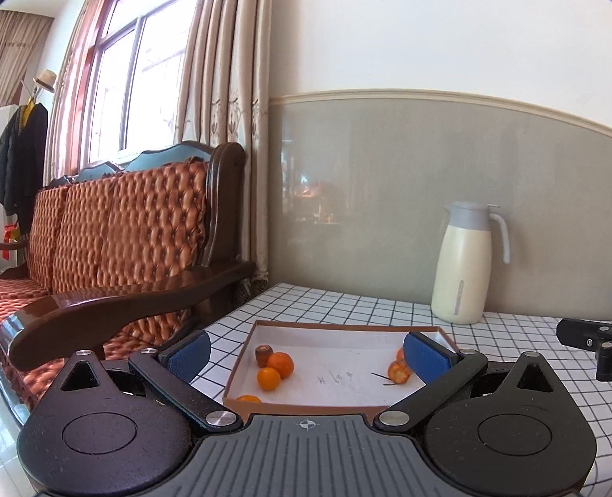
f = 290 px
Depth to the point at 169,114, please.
About 1122 millimeters
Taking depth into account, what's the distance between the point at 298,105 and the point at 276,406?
About 781 millimeters
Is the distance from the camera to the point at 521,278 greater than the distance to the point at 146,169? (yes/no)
No
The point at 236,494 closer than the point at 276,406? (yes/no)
Yes
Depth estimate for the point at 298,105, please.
About 797 millimeters
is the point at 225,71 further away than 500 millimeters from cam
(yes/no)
Yes
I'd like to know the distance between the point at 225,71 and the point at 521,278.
About 1041 millimeters
